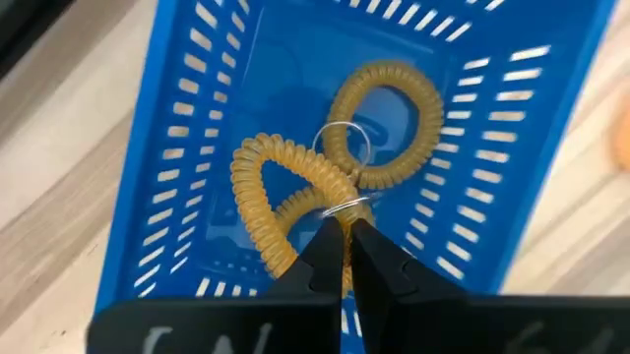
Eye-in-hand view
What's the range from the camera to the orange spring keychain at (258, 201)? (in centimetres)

11.8 cm.

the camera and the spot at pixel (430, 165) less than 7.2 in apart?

Yes.

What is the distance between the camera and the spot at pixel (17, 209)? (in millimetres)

130 mm.

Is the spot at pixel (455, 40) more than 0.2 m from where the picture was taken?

No.

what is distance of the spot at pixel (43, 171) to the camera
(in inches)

5.1 in.

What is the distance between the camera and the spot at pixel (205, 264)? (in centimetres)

13.6 cm.

